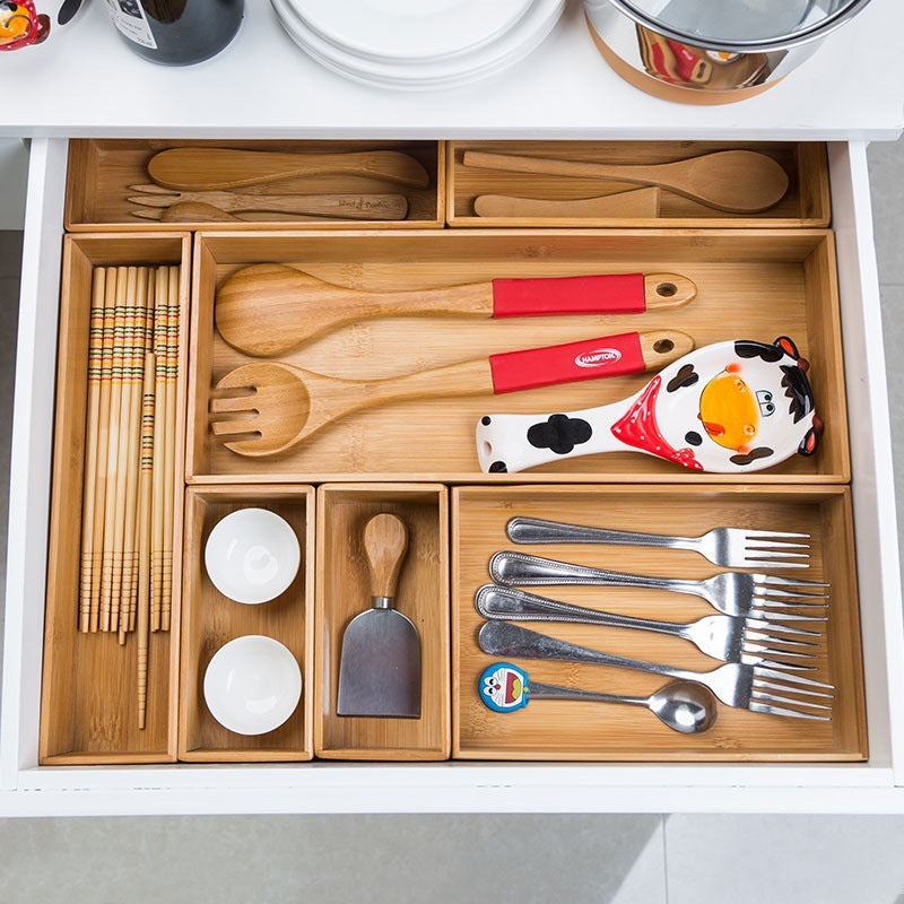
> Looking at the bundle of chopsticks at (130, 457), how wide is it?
Probably around 5.2 centimetres.
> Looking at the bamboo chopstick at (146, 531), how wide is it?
Probably around 0.6 centimetres.
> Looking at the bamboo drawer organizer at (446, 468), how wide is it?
Probably around 47.4 centimetres.
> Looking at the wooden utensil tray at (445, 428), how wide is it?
Probably around 14.8 centimetres.
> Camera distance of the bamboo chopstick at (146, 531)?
79.4 centimetres from the camera.
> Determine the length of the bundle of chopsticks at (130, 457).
Looks like 27.1 centimetres.
